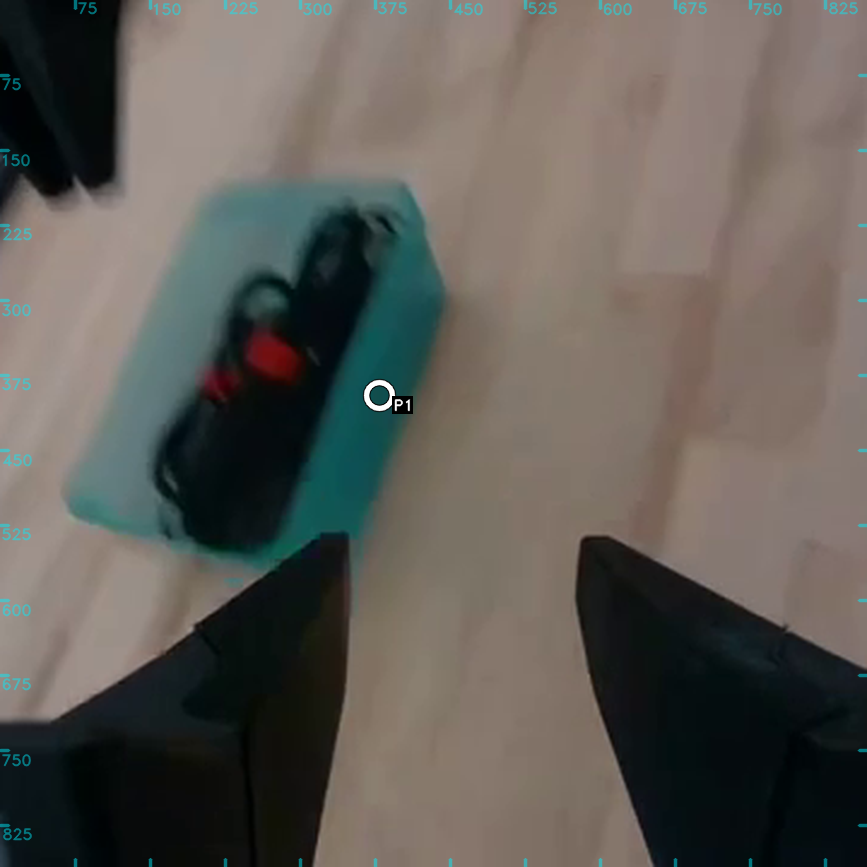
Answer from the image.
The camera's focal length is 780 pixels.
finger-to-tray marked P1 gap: 0.267 meters
